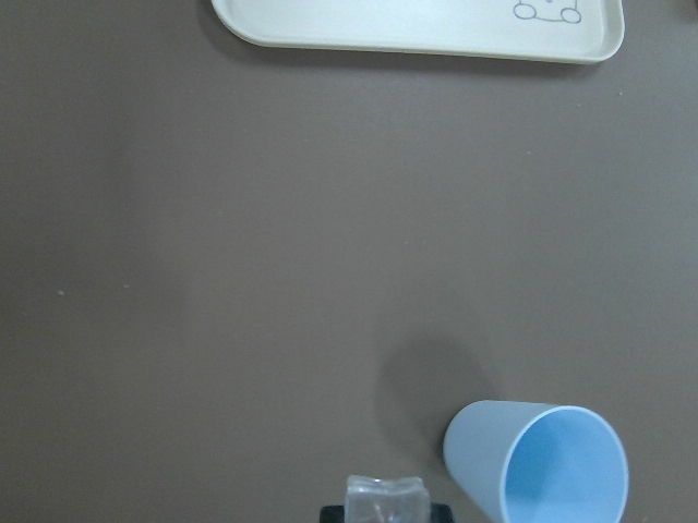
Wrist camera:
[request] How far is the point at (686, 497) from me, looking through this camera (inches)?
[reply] Roughly 14.9 in
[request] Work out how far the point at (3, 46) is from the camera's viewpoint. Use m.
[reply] Roughly 0.276 m
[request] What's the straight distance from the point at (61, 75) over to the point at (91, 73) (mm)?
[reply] Roughly 15 mm
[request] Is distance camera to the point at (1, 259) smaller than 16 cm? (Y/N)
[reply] N
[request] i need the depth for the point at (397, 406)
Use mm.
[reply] Roughly 321 mm
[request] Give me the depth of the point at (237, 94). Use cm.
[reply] Roughly 31.0 cm
